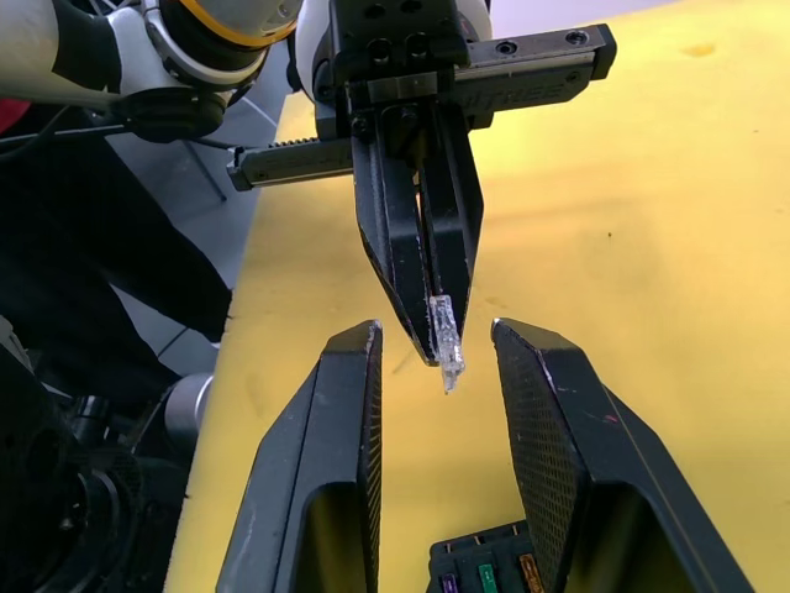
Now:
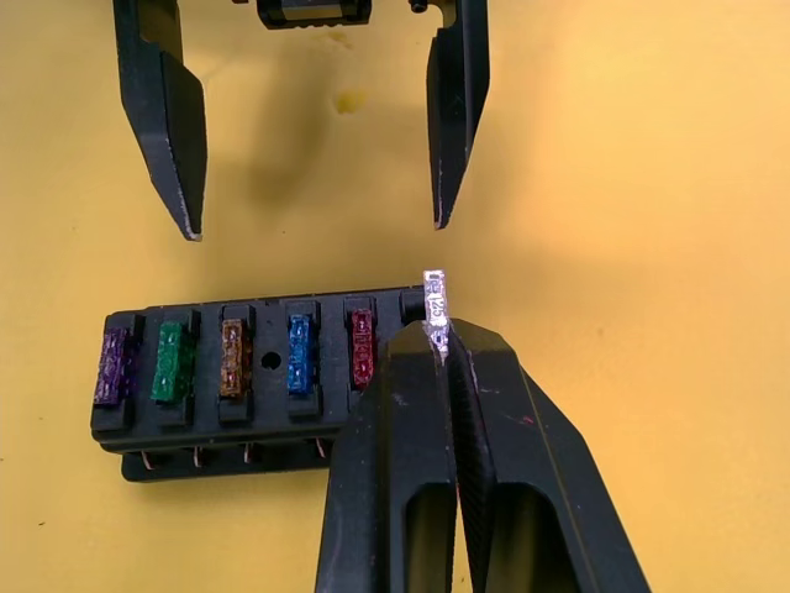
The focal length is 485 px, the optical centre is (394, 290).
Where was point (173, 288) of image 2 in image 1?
[441, 525]
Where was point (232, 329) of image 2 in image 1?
[527, 562]
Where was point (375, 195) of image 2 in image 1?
hidden
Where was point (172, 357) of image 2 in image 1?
[493, 590]
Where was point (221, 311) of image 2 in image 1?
[511, 548]
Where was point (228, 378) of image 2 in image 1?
out of view
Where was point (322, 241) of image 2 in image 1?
hidden
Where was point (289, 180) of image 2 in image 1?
hidden
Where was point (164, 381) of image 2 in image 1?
out of view
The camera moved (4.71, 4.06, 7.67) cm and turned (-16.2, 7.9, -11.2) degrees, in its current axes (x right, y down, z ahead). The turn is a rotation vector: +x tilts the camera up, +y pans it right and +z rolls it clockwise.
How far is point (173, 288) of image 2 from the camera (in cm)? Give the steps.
Match in image 1: (441, 525)
Lens distortion: small
Without the rotation = (441, 525) rotated by (16.2, -7.9, 11.2) degrees = (343, 371)
Parallax in x = 343 - 173 = 170 px
Pixels from centre = 343 - 394 = -51 px
Depth = (focal length * move right - pixels from centre * move ahead) / parallax = (485 * 4.71 - (-51) * 7.67) / 170 = (2284.35 - (-391.17)) / 170 = 2675.52 / 170 = 15.7 cm
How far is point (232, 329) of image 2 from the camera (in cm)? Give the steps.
Match in image 1: (527, 562)
Lens distortion: small
Without the rotation = (527, 562) rotated by (16.2, -7.9, 11.2) degrees = (411, 411)
Parallax in x = 411 - 232 = 179 px
Pixels from centre = 411 - 394 = 17 px
Depth = (focal length * move right - pixels from centre * move ahead) / parallax = (485 * 4.71 - 17 * 7.67) / 179 = (2284.35 - 130.39) / 179 = 2153.96 / 179 = 12.0 cm
